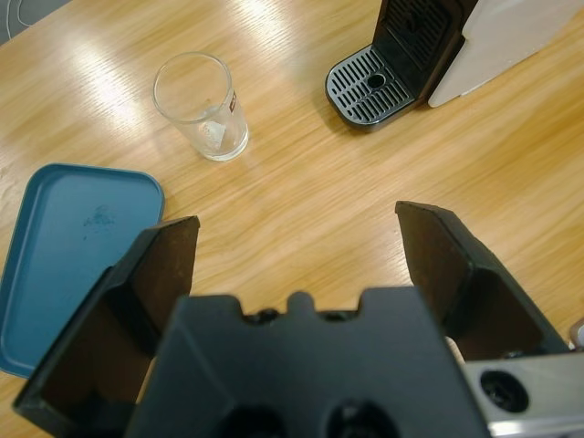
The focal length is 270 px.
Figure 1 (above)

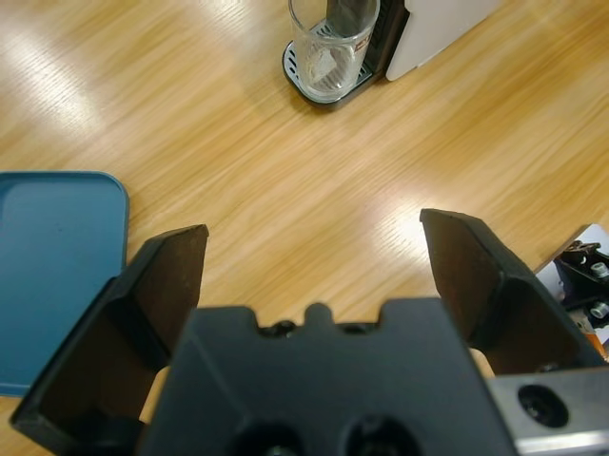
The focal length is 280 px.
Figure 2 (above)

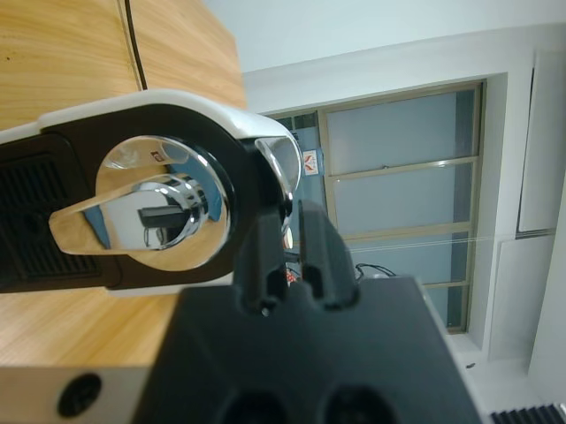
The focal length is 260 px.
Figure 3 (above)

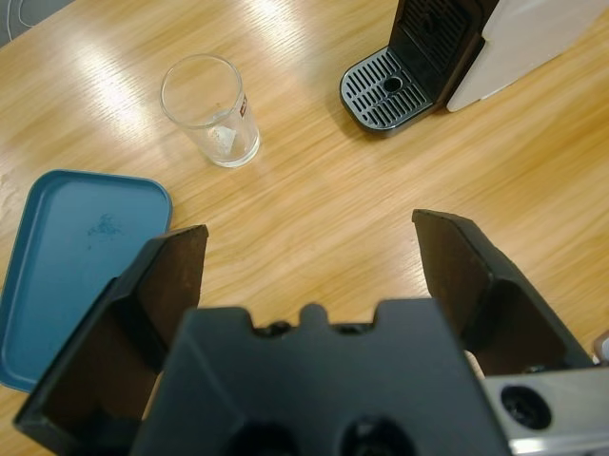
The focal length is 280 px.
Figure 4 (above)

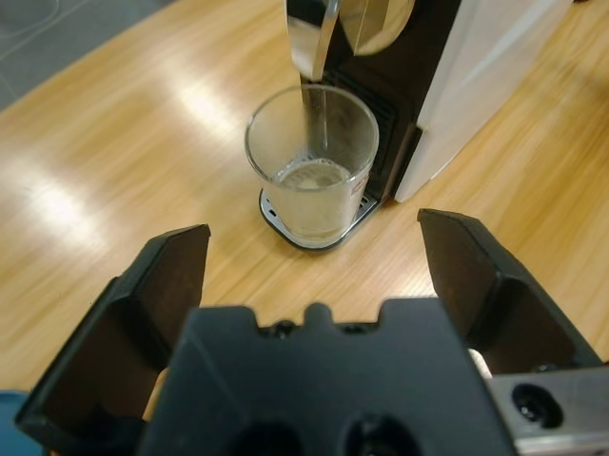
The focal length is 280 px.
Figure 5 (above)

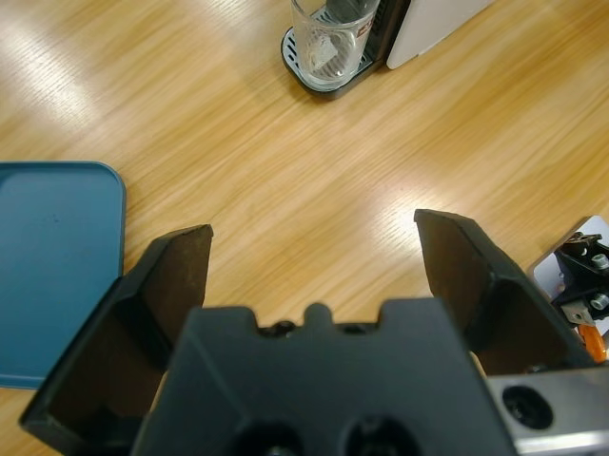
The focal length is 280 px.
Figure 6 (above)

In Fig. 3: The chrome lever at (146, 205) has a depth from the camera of 11 centimetres.
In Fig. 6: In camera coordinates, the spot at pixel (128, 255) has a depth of 30 centimetres.
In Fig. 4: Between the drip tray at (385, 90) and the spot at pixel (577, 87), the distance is 23 centimetres.
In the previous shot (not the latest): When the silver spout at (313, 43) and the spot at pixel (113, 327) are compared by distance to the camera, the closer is the spot at pixel (113, 327).
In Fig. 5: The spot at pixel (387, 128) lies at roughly 16 centimetres from the camera.
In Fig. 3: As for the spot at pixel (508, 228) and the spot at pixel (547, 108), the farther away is the spot at pixel (508, 228).
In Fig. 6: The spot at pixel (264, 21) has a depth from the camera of 32 centimetres.
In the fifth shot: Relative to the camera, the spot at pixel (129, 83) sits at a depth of 32 centimetres.
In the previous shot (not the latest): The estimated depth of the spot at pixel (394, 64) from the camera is 13 centimetres.
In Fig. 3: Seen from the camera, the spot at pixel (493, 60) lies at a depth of 178 centimetres.
